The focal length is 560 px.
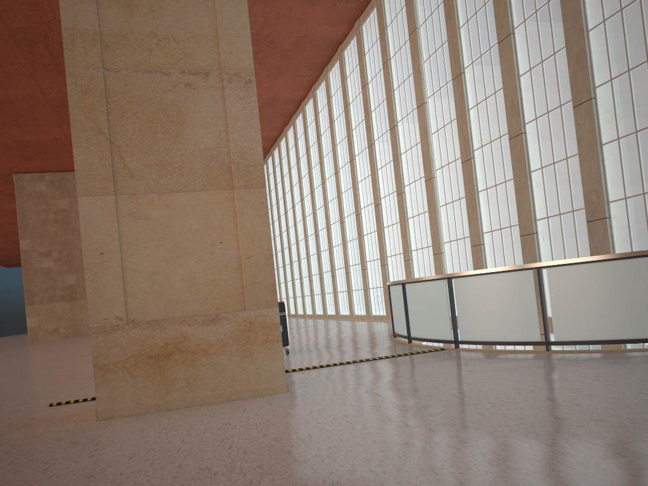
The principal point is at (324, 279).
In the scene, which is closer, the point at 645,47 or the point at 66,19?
the point at 66,19

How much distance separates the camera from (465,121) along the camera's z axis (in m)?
22.7

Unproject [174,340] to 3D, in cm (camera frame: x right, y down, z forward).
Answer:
(-242, 98, 909)

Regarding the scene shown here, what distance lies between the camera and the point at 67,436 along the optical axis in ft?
25.5

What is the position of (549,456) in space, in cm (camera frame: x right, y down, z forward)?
(192, 151, 478)

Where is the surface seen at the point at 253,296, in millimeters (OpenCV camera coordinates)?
(-1196, 284, 9491)

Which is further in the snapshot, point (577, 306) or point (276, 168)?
point (276, 168)

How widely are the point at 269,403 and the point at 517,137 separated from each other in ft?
49.4

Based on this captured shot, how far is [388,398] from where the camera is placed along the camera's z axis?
8.06 meters

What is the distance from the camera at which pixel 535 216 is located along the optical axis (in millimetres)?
19303

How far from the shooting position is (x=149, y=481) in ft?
17.3

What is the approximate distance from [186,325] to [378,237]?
24299mm

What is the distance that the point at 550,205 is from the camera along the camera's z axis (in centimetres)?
1856

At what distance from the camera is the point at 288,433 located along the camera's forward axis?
21.5 feet

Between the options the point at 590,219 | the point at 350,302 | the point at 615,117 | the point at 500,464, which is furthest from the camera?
the point at 350,302

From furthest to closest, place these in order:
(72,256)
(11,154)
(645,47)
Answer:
(72,256)
(11,154)
(645,47)

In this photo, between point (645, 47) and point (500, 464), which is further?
point (645, 47)

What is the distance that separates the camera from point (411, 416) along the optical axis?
6.81 meters

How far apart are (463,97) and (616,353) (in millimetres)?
15437

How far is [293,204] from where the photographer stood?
5119cm

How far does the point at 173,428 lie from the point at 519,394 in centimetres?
464

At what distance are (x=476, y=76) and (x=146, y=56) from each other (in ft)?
52.8

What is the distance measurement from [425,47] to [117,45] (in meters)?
19.5
